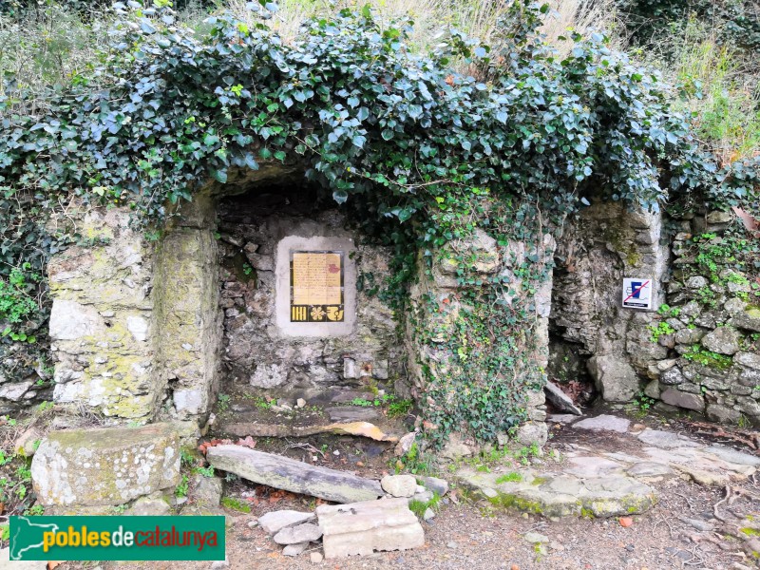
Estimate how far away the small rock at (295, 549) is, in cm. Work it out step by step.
Edges: (282, 549), (308, 547)
Actual span ~ 15.6 cm
Span in pixels = sqrt((308 - 282)**2 + (549 - 547)**2) = 26 px
Focal length ~ 470 px
Distance from the camera = focal length * actual span / span in pixels = 470 * 15.6 / 26 = 282.0 cm
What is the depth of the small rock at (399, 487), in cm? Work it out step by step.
Edges: (381, 486), (417, 485)
Actual span ~ 25.4 cm
Span in pixels = sqrt((417 - 381)**2 + (486 - 485)**2) = 36 px
Distance from the camera = focal length * actual span / span in pixels = 470 * 25.4 / 36 = 331.6 cm
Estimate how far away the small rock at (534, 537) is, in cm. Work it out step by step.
Edges: (523, 537), (548, 538)
Actual span ~ 15.9 cm
Span in pixels = sqrt((548 - 523)**2 + (538 - 537)**2) = 25 px
Distance from the camera = focal length * actual span / span in pixels = 470 * 15.9 / 25 = 298.9 cm
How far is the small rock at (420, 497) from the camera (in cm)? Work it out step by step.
Edges: (412, 496), (433, 497)
Actual span ~ 14.0 cm
Span in pixels = sqrt((433 - 412)**2 + (497 - 496)**2) = 21 px
Distance from the camera = focal length * actual span / span in pixels = 470 * 14.0 / 21 = 313.3 cm
